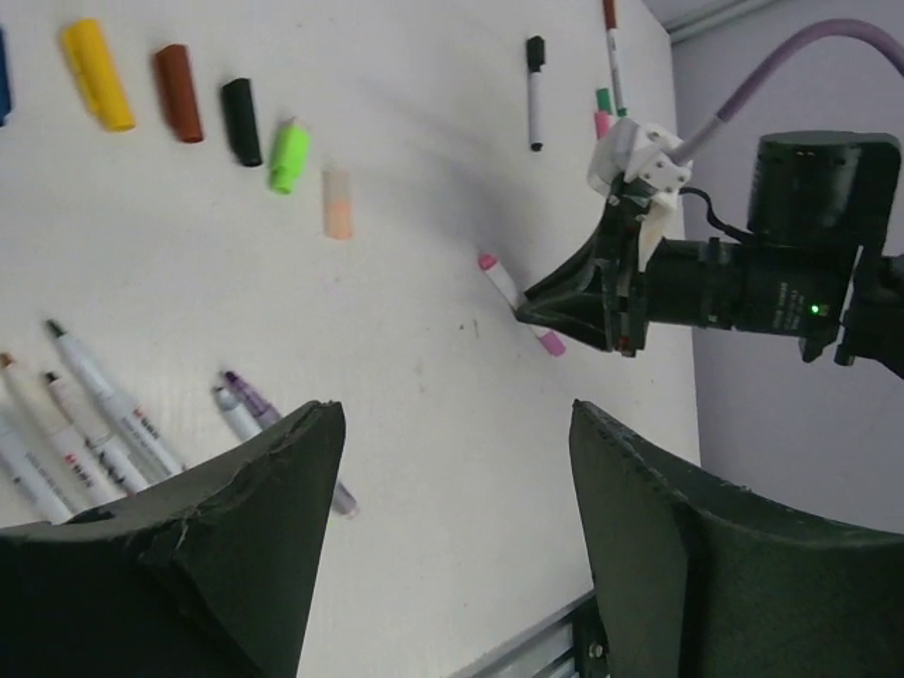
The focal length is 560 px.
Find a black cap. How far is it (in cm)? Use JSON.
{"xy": [236, 99], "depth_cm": 26.8}
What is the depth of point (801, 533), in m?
0.062
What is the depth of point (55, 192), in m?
0.215
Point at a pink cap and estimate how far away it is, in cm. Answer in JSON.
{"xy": [551, 339], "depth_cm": 47.5}
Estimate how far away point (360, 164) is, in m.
0.336
